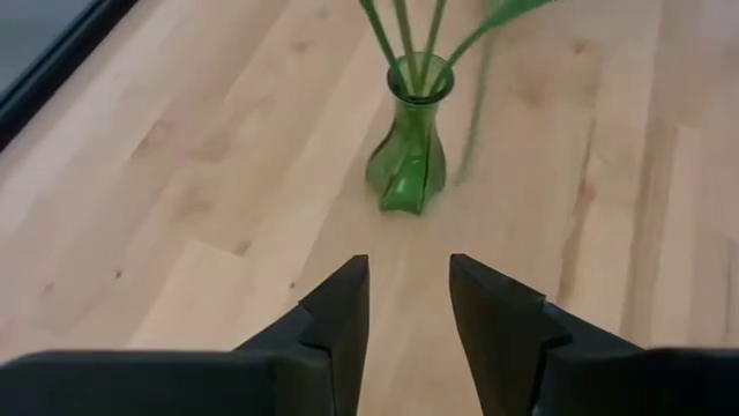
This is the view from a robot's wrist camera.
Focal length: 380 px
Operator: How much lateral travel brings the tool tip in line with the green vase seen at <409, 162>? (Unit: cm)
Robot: Right by 1.5 centimeters
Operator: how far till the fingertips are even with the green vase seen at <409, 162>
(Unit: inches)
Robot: Around 6.3 inches
